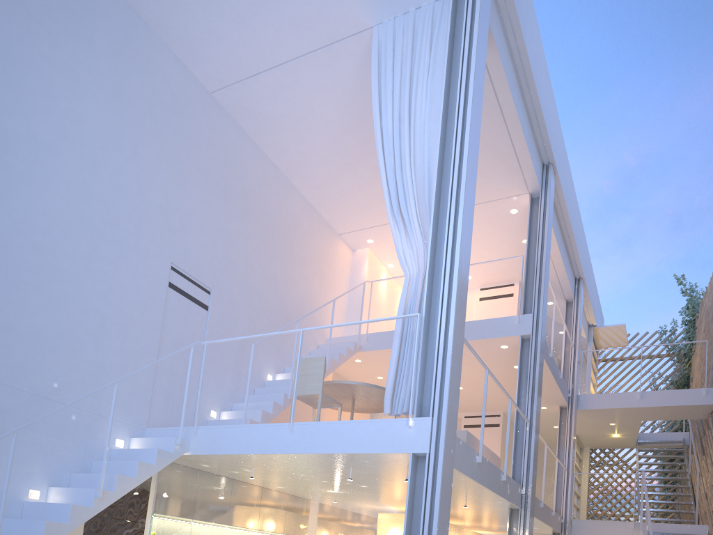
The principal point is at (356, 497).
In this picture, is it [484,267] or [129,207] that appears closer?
[129,207]

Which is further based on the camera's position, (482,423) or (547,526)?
(547,526)

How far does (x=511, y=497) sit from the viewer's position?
3929 millimetres

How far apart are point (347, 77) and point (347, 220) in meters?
1.51

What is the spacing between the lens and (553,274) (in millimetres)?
5667

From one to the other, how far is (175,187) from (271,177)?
1.10 meters

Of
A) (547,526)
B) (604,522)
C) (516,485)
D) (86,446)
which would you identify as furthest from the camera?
(604,522)

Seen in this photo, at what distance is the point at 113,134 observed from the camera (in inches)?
126

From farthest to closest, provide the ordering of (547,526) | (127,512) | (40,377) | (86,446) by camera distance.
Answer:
(547,526)
(127,512)
(86,446)
(40,377)

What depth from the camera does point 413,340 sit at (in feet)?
9.24

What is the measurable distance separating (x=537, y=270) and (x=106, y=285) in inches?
121

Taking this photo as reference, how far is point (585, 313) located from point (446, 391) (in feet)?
17.2

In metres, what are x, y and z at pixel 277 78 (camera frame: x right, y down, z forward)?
(-0.51, -2.69, 3.67)

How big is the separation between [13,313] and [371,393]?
1871 mm

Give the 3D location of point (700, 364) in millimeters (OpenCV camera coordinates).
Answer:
(3931, -1521, 6541)

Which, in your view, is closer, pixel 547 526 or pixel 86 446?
pixel 86 446

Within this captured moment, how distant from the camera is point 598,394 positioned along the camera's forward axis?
19.6 feet

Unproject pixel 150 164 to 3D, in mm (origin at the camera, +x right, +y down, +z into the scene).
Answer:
(-1229, -1990, 3422)

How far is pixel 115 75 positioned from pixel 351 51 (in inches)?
53.8

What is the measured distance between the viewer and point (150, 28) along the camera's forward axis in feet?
11.1

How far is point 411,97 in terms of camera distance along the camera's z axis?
3.07 m

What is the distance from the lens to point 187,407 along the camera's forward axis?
3.75 m

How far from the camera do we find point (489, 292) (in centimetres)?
598
